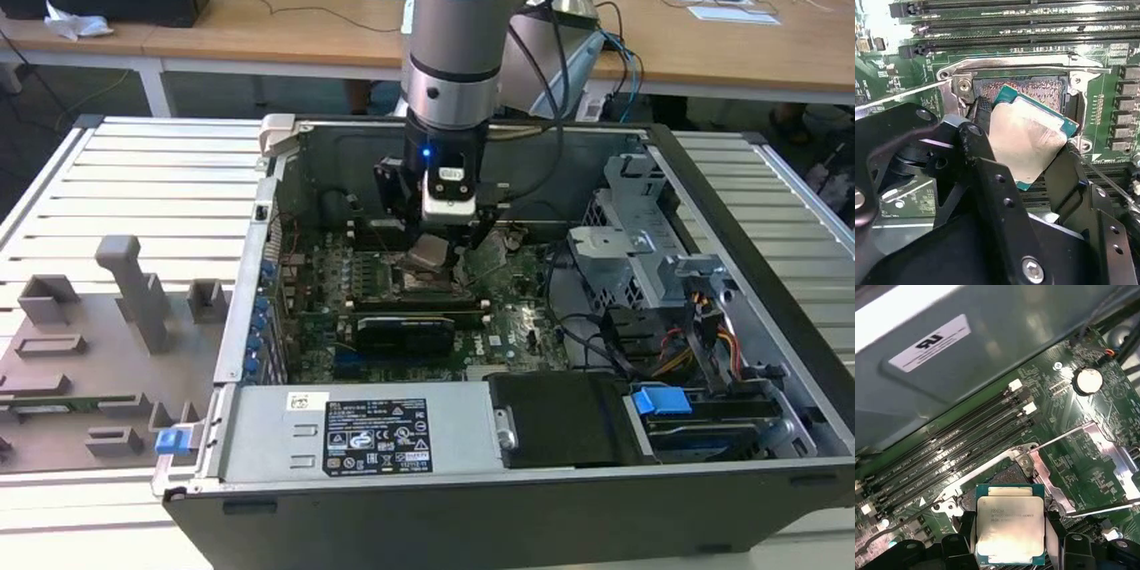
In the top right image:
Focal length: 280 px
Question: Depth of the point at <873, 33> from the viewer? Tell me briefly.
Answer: The estimated depth of the point at <873, 33> from the camera is 0.164 m.

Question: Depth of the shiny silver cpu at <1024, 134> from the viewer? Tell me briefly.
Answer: The estimated depth of the shiny silver cpu at <1024, 134> from the camera is 0.141 m.

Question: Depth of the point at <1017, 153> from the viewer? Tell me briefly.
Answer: The estimated depth of the point at <1017, 153> from the camera is 0.147 m.

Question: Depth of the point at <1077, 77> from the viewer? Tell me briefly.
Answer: The estimated depth of the point at <1077, 77> from the camera is 0.169 m.

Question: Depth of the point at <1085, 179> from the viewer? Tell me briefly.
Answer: The estimated depth of the point at <1085, 179> from the camera is 0.125 m.

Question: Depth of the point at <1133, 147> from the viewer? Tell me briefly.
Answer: The estimated depth of the point at <1133, 147> from the camera is 0.202 m.

